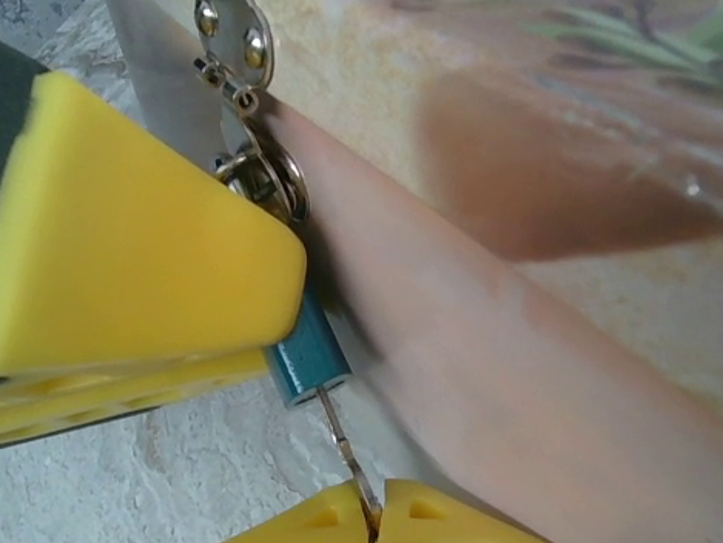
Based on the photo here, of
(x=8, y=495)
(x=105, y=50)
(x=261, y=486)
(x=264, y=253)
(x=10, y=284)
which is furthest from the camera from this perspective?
(x=105, y=50)

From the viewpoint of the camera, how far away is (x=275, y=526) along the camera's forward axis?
77mm

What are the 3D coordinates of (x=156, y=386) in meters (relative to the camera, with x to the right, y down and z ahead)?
(-0.033, 0.019, 0.097)

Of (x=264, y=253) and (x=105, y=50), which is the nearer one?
(x=264, y=253)

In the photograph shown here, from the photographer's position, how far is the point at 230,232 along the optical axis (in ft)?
0.248

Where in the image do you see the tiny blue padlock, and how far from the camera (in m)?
(310, 358), 0.082 m

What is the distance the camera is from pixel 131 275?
0.217ft

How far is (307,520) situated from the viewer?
0.079 meters

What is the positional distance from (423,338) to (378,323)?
10 millimetres

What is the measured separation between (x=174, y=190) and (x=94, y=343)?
20 millimetres

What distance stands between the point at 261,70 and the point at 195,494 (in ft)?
0.612

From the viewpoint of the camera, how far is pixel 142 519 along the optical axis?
0.738 feet

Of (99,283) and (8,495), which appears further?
(8,495)

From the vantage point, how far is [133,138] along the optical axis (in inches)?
2.71

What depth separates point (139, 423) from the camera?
25.1 centimetres

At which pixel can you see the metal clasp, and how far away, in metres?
(236, 26), 0.079 metres

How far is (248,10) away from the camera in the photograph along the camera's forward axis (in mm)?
75

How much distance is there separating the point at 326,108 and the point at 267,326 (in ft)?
0.093

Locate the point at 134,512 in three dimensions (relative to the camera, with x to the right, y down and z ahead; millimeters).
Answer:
(-87, 93, 228)
